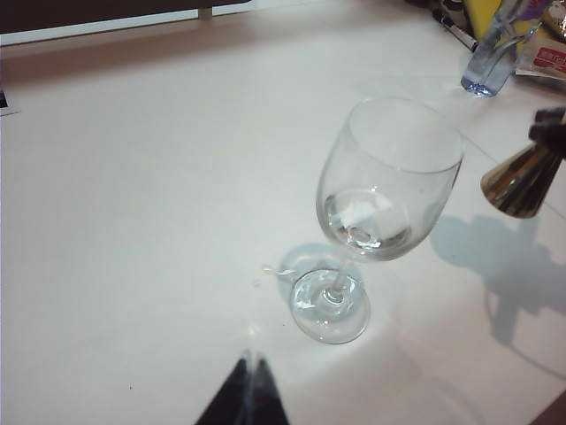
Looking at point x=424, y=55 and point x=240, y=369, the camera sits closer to point x=240, y=369.
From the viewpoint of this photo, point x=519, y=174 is 31 cm away.
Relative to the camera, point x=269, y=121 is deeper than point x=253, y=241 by 13 cm.
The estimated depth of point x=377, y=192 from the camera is 21 cm.
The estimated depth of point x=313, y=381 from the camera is 32 cm.
